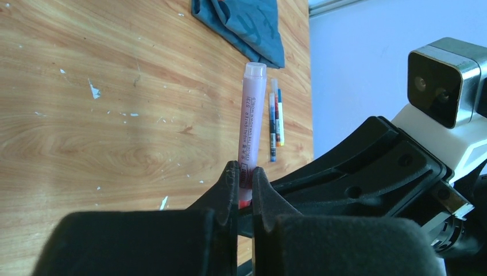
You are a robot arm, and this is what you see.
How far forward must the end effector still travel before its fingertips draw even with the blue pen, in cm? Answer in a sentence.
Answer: The axial distance from the jaws to the blue pen is 32.3 cm.
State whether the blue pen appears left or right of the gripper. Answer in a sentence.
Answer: Relative to my fingers, the blue pen is on my right.
